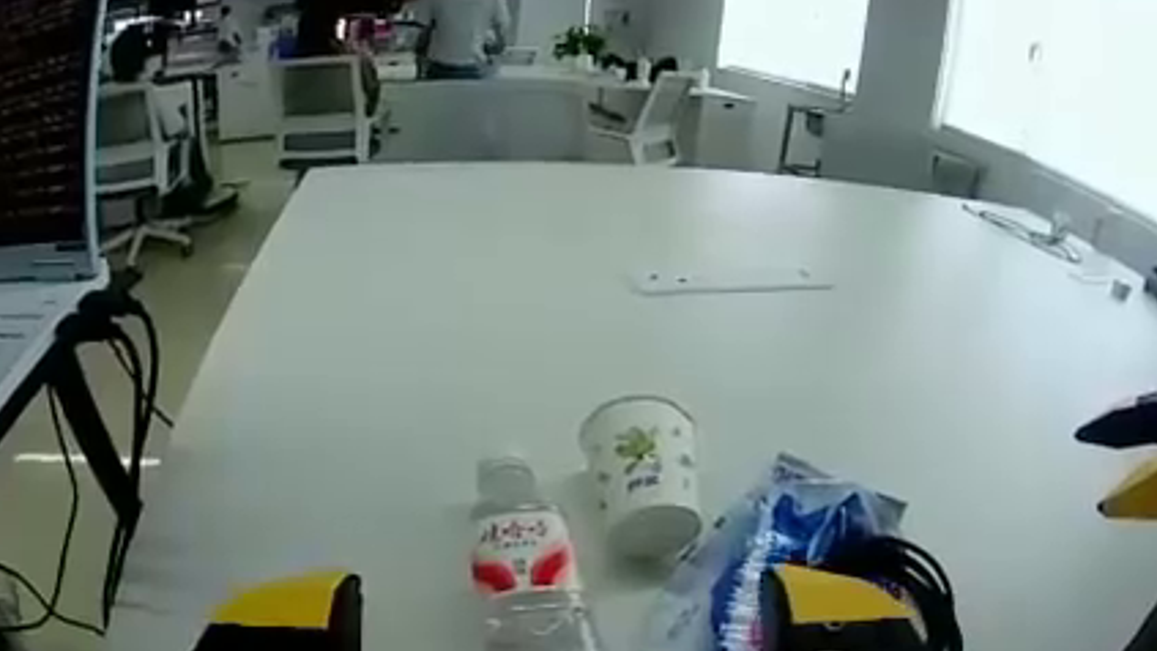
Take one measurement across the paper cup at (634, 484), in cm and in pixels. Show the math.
Physical span ≈ 5.8 cm
Endpoints: (595, 495), (695, 468)
Span in the image = √((695 - 595)² + (495 - 468)²) = 104 px
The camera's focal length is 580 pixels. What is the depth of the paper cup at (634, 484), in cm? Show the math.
Depth = focal length · physical span / span in the image = 580 · 5.8 / 104 = 32.3 cm
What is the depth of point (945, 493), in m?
0.36
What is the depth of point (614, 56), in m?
3.57
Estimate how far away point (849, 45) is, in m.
3.04
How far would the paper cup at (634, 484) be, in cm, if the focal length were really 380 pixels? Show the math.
Depth = focal length · physical span / span in the image = 380 · 5.8 / 104 = 21.2 cm
